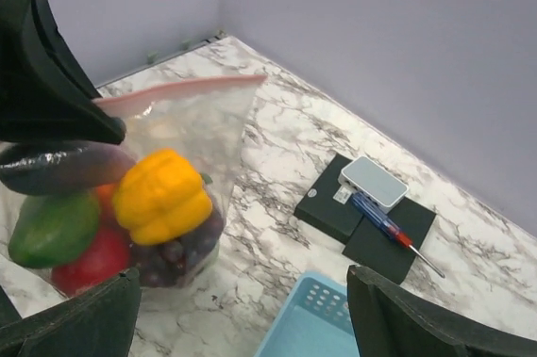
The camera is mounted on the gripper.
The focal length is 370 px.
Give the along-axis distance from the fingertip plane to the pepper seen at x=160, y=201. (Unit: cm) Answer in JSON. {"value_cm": 13.9}
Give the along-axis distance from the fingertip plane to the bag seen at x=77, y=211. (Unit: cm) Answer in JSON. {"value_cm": 11.7}
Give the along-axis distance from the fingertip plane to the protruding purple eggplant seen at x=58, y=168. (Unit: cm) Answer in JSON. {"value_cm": 11.8}
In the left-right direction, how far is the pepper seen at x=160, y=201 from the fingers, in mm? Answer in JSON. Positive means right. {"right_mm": -77}
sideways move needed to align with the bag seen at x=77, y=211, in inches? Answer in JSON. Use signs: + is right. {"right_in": -5.4}
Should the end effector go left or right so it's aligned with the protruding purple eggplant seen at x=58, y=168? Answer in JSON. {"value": "left"}
